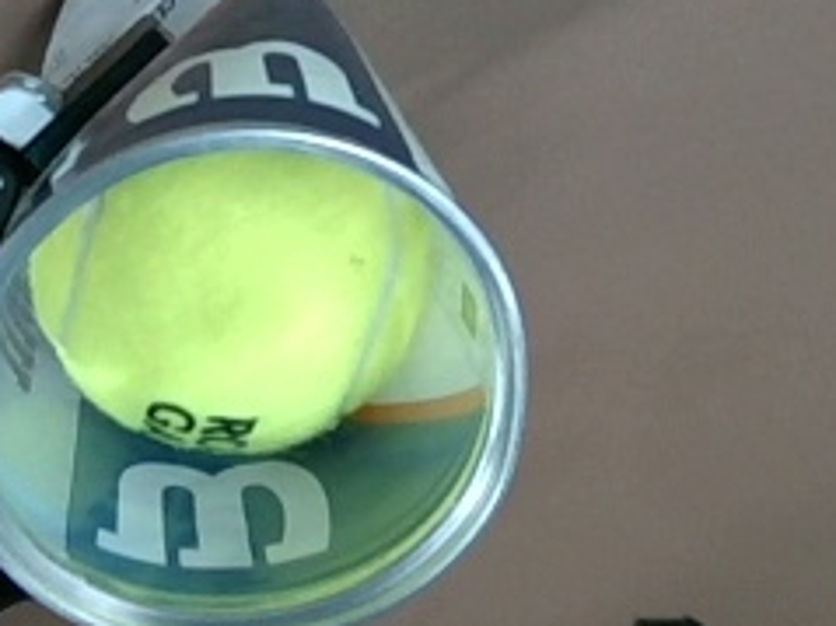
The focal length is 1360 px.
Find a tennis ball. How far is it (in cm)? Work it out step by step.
Position in the image: (229, 302)
Endpoints: (33, 302), (424, 302)
Apparent size = 424 - 33 = 391 px
Physical size ≈ 6.6 cm
Distance from the camera = focal length * physical size / apparent size = 1360 * 6.6 / 391 = 23.0 cm
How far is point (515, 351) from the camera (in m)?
0.210
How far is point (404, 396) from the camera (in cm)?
23.6
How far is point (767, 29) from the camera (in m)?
0.405
